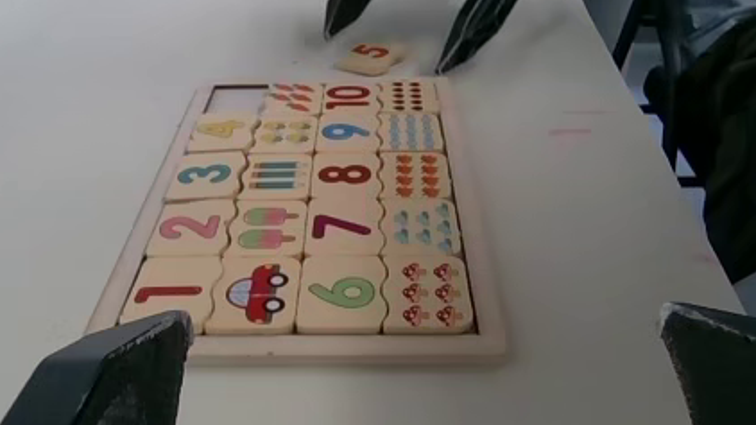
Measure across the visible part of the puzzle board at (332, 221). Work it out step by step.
True span ~ 12.9 cm
Opposite edges: (137, 221), (481, 221)
Span in pixels = 481 - 137 = 344 px
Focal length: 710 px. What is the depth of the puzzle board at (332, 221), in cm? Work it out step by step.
Distance from the camera = focal length * true span / span in pixels = 710 * 12.9 / 344 = 26.6 cm
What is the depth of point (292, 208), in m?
0.27
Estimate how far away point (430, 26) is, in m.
0.43
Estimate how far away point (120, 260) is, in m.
0.24
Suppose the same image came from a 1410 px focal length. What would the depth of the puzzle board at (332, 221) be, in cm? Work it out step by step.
Distance from the camera = focal length * true span / span in pixels = 1410 * 12.9 / 344 = 52.9 cm
